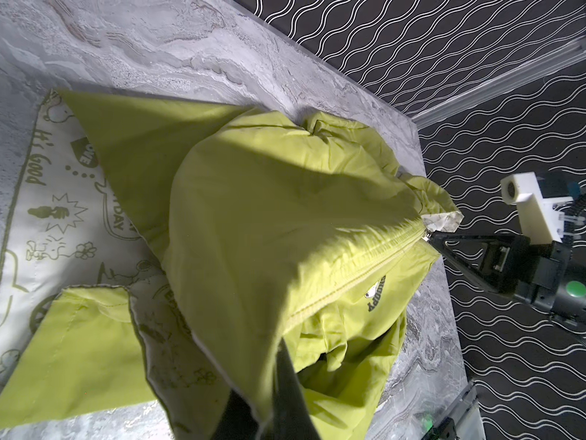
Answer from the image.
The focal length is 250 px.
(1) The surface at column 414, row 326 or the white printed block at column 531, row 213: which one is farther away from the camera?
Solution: the surface at column 414, row 326
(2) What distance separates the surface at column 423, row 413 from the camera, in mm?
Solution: 538mm
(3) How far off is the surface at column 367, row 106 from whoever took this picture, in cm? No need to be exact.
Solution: 62cm
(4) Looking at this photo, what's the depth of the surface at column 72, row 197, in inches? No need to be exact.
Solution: 8in
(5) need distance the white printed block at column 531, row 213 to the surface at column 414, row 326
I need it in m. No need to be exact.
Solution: 0.35m
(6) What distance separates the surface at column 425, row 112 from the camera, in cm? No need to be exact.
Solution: 83cm
